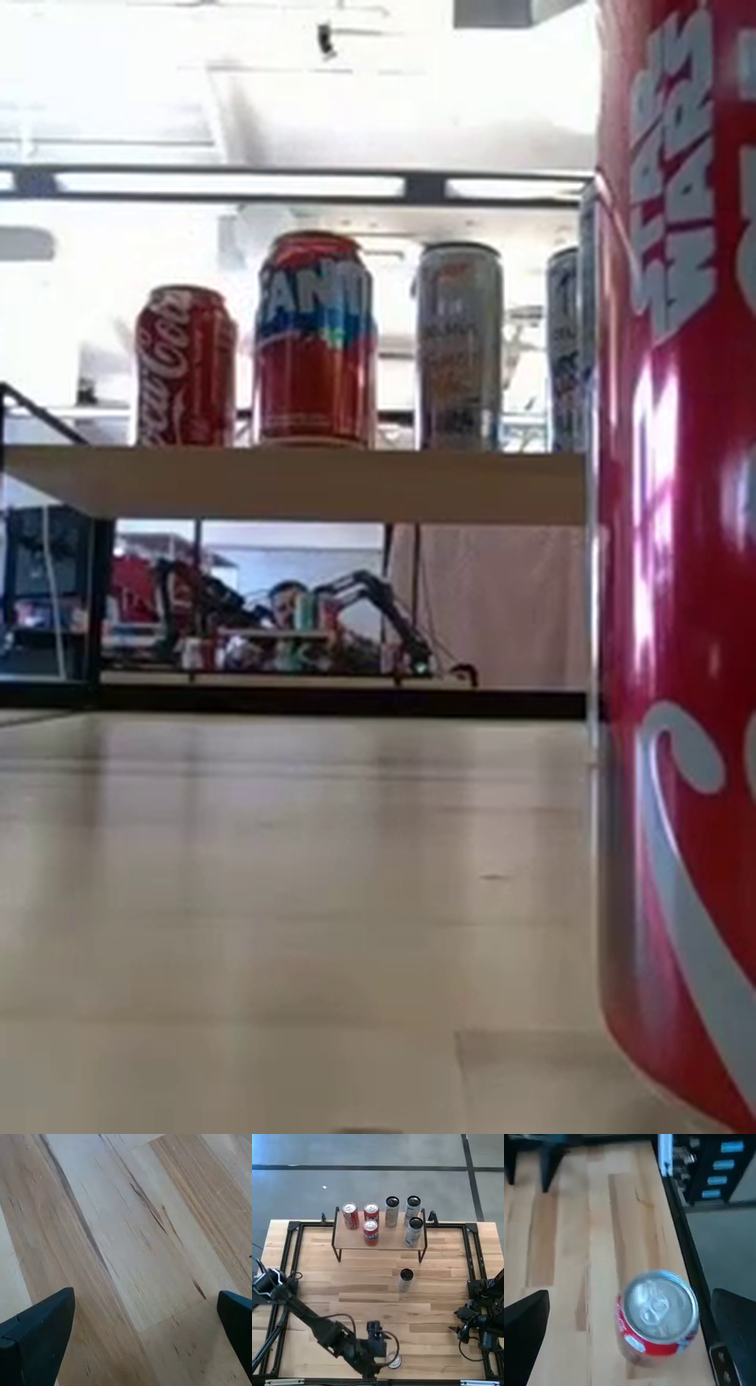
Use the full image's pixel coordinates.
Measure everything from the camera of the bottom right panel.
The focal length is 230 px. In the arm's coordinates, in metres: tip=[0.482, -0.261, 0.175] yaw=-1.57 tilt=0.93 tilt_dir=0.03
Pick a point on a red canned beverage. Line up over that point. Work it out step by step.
Red canned beverage: pixel (657, 1317)
Where the gripper would land: (625, 1365)
Gap right in the picture ≈ 0.027 m
Gap up in the picture ≈ 0.023 m
Picture right, in the arm's axes = (cos(yaw), sin(yaw)) = (cos(-1.57), sin(-1.57)) = (0.001, -1.000)
Picture up, in the arm's axes = (-sin(yaw), cos(yaw)) = (1.000, 0.001)
Move = gap right × picture right + gap up × picture up = 0.027 × (0.001, -1.000) + 0.023 × (1.000, 0.001) = (0.023, -0.027) m
New position = tip + move = (0.482, -0.261) + (0.023, -0.027) = (0.505, -0.288) m
Length of the move = √(0.023² + (-0.027)²) = 0.035 m
Lined up to begin with (within 0.02 m)? 0.035 ≥ 0.02, so no
